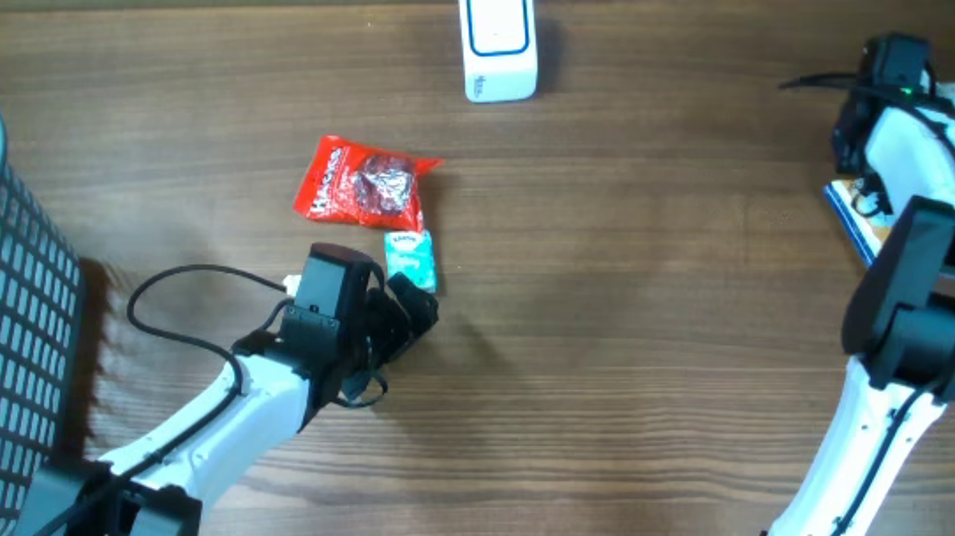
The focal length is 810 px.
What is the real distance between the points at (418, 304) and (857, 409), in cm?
40.2
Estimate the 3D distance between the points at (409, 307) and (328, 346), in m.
0.140
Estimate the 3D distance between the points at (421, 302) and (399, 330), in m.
0.037
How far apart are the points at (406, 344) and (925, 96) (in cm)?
53.3
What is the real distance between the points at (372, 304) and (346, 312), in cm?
9.7
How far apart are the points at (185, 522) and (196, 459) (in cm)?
6.4
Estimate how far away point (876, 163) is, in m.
0.718
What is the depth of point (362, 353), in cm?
75.3
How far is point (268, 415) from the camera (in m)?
0.573
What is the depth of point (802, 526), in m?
0.662
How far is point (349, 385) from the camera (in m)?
0.819
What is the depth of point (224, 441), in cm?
51.6
